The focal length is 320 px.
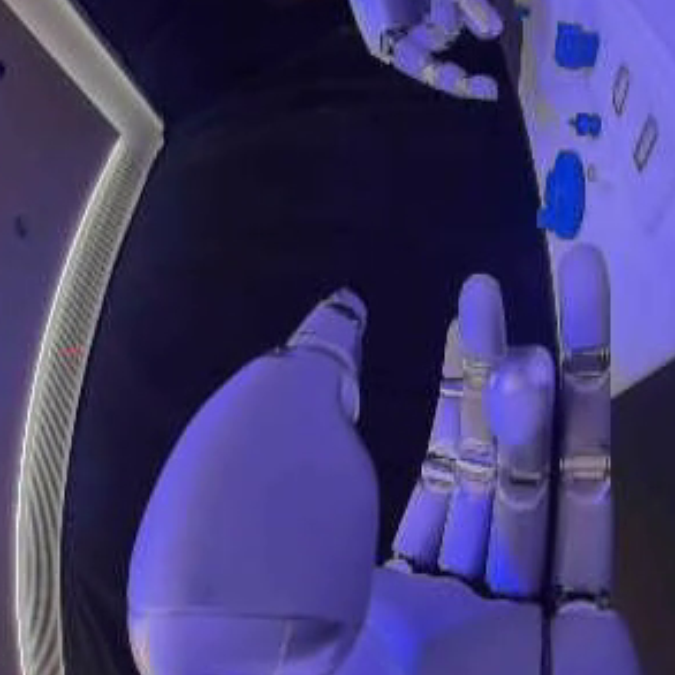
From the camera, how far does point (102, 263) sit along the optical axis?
1.26 m

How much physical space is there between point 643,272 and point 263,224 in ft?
3.19

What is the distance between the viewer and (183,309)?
3.236 feet

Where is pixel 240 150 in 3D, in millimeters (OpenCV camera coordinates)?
(-391, -597, 1159)

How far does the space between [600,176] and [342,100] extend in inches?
41.89

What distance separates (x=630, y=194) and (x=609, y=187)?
0.03 m

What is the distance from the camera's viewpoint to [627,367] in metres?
0.14

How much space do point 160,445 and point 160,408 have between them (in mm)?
94

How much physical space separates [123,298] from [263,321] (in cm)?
79.0

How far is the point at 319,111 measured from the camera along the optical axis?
1.06m

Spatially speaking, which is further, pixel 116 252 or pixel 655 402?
pixel 116 252

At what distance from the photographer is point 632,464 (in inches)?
5.00

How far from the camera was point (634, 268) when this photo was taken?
4.99 inches

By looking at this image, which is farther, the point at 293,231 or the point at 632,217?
the point at 293,231

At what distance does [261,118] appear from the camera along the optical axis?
1185 millimetres

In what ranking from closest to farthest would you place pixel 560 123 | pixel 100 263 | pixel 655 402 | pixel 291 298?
pixel 655 402 → pixel 560 123 → pixel 291 298 → pixel 100 263

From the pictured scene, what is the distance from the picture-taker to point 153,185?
1.39m

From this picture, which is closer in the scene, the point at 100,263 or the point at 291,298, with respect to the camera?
the point at 291,298

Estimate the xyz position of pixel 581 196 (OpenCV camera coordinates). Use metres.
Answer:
(0.193, -0.100, 0.198)

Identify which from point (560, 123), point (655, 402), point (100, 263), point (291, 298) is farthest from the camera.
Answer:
point (100, 263)

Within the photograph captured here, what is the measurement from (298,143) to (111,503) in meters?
1.18

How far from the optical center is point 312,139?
1.02 meters

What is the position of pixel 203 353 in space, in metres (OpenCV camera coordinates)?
(-0.397, 0.030, 0.890)
